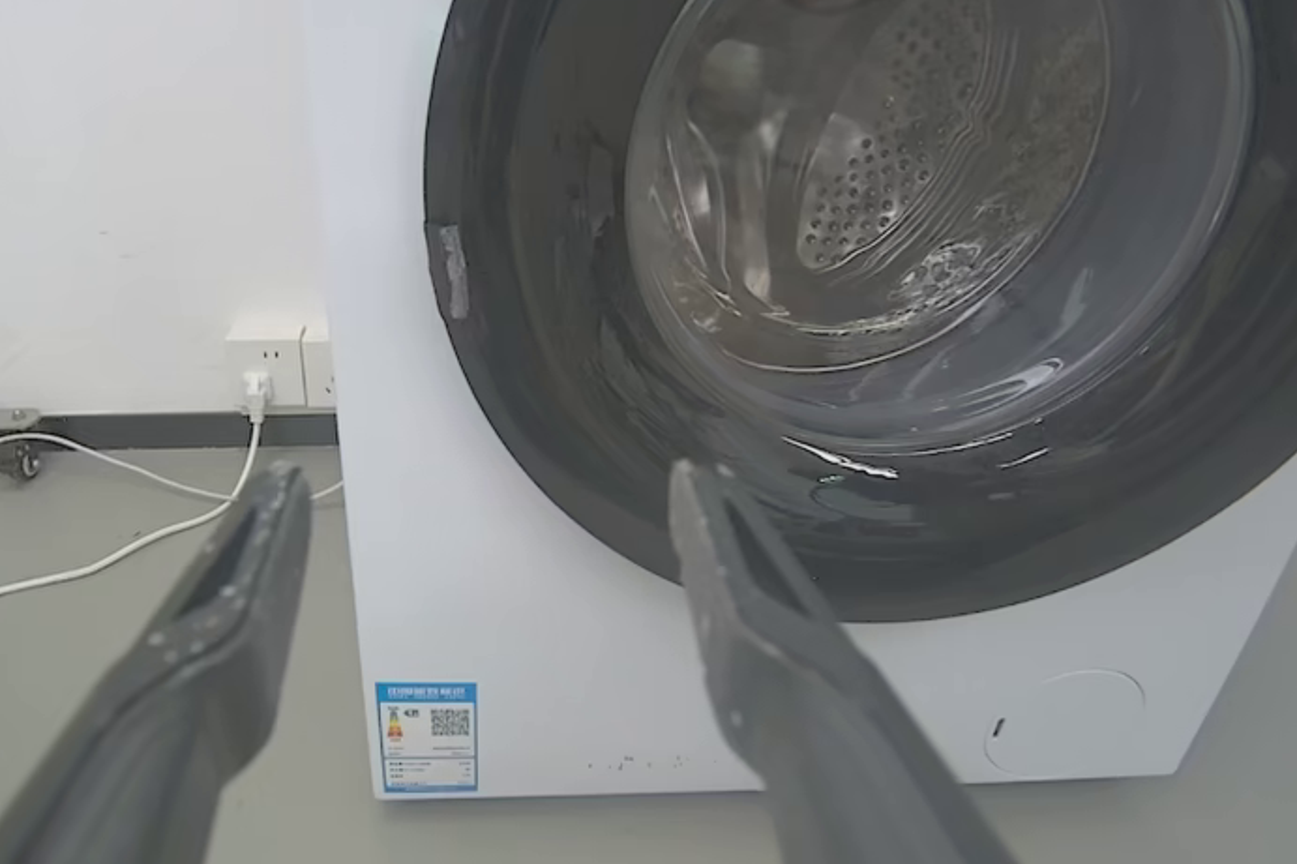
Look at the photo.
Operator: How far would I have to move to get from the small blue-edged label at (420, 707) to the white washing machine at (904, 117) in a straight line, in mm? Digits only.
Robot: 482
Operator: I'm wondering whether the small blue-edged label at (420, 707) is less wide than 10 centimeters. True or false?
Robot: true
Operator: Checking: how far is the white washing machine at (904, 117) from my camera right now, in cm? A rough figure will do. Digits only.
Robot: 49
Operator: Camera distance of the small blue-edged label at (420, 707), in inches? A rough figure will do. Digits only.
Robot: 26
